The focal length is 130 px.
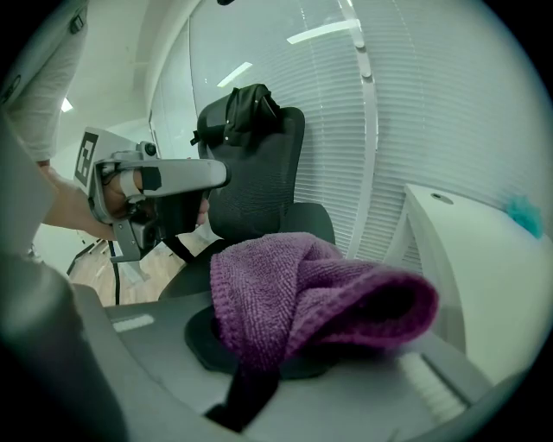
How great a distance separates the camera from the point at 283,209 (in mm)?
505

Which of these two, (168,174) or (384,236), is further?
(384,236)

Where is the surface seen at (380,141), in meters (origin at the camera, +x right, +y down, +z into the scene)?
(0.338, -0.238, 0.308)

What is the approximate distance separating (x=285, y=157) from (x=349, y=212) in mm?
341

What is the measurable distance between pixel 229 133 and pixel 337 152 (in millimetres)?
412

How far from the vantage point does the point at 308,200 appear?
60.0cm

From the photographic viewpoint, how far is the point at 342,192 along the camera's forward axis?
1.570 feet

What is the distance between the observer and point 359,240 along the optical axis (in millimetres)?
509

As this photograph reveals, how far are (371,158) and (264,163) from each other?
1.258 ft

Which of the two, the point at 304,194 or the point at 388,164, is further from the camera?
the point at 304,194

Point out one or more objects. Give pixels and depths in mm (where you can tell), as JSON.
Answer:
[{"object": "purple terry cloth", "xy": [311, 294]}, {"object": "white worktop", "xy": [484, 259]}, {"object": "black mesh office chair", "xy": [259, 177]}, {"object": "dark garment", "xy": [246, 112], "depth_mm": 377}]

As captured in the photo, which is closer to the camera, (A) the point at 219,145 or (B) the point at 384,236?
(B) the point at 384,236

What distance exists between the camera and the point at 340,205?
0.508 metres

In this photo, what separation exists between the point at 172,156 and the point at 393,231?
2677 mm

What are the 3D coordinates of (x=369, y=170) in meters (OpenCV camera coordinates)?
(0.319, -0.152, 0.364)

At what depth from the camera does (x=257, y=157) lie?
1.615 ft

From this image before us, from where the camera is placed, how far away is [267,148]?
47.2 cm

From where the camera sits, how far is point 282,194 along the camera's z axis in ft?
1.606
